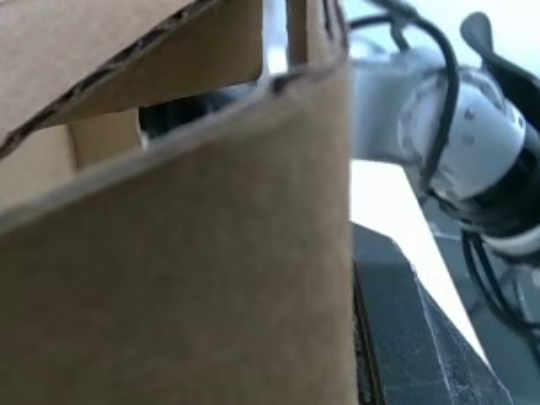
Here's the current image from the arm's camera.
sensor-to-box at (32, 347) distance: 72 millimeters.
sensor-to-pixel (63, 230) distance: 68 millimeters.
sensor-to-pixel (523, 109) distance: 489 millimeters.
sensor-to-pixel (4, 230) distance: 65 millimeters.
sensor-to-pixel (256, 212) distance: 75 millimeters.
